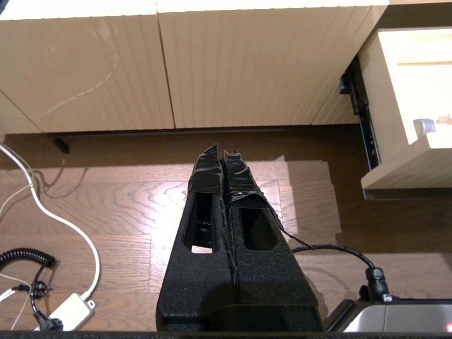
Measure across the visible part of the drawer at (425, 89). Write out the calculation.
Real size ≈ 23.6 cm
Opposite edges: (424, 29), (427, 187)
Size in the image = √((427 − 424)² + (187 − 29)²) = 158 px
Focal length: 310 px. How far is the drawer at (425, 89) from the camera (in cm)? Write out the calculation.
Distance = focal length × real size / size in the image = 310 × 23.6 / 158 = 46.3 cm
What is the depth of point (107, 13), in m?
0.409
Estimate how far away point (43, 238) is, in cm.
77.6
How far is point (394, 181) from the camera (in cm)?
44.3
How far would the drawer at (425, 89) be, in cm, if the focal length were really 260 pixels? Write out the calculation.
Distance = focal length × real size / size in the image = 260 × 23.6 / 158 = 38.8 cm
